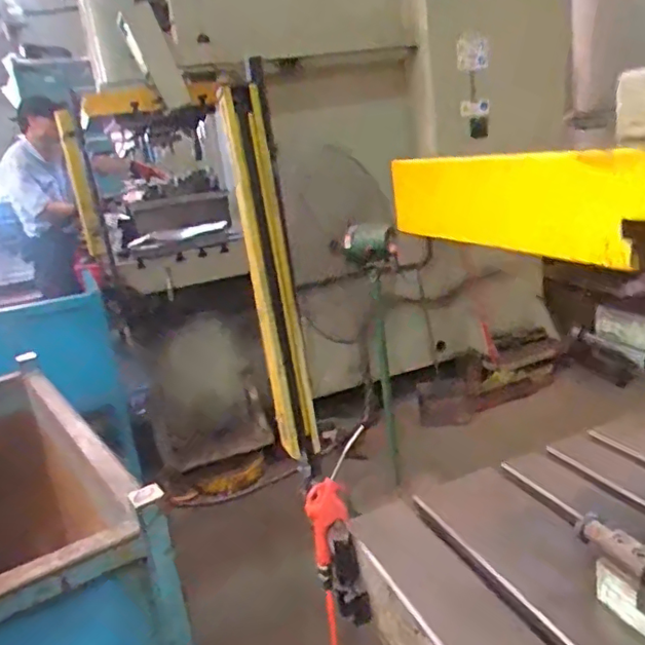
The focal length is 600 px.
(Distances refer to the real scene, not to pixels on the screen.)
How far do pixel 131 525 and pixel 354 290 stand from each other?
1539 millimetres

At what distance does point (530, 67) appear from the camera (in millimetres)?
2462

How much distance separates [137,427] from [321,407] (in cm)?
78.9

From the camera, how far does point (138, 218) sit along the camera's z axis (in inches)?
87.00

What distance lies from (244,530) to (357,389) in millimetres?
751

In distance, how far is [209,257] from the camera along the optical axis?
7.143 ft

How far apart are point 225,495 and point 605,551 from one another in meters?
1.947

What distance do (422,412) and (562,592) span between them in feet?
7.007

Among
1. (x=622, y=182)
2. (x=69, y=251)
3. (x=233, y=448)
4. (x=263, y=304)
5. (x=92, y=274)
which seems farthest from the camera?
(x=233, y=448)

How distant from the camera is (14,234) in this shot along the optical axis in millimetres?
2466

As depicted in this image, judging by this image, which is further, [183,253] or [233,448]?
[233,448]

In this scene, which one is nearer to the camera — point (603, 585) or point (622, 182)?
point (622, 182)

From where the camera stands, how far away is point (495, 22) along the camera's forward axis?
2340mm

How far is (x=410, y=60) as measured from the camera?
2376 mm

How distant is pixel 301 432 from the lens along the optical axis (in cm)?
95.1

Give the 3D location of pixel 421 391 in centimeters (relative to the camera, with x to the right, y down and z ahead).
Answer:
(48.0, 33.5, 292.2)

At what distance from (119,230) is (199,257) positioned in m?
0.290

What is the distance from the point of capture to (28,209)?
1976mm

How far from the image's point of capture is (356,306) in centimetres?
236.3

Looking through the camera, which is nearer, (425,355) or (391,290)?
(391,290)

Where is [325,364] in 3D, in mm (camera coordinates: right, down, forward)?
(11, 175, 2538)

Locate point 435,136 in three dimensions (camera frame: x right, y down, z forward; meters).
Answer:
(0.474, -0.778, 2.521)

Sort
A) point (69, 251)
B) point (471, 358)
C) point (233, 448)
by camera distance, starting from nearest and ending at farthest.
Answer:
point (69, 251), point (233, 448), point (471, 358)
